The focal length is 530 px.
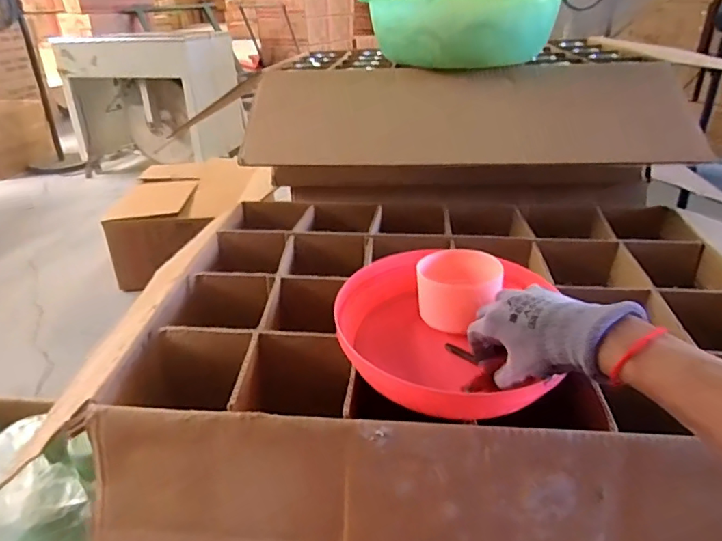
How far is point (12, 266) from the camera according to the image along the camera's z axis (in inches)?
81.07

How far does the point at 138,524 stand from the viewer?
0.469 m

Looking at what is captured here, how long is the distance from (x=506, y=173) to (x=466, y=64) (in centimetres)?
22.2

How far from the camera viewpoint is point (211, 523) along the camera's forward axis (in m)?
0.460

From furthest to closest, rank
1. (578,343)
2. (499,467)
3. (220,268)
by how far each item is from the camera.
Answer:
(220,268)
(499,467)
(578,343)

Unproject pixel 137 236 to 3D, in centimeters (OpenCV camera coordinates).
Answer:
(-76.7, -11.8, 180.5)

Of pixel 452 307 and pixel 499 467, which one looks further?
pixel 452 307

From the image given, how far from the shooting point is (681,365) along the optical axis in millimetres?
337

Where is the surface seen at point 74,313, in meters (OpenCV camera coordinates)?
(-0.957, 0.143, 1.759)

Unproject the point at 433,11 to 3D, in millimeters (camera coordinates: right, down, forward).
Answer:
(109, -393, 798)

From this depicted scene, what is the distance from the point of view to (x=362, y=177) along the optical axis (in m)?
1.010

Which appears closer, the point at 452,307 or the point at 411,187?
the point at 452,307

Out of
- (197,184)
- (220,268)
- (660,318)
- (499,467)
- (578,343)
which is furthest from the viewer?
(197,184)

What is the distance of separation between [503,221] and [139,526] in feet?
2.621

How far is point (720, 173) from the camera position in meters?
2.440

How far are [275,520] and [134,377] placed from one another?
20.7 centimetres

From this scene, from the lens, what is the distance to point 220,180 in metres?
2.042

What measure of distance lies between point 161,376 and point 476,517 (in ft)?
1.170

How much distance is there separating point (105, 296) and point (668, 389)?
73.44 inches

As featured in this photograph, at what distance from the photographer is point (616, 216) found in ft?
2.951

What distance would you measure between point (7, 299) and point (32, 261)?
258 mm

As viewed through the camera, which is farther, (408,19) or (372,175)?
(372,175)

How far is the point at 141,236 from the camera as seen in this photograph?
1.809m
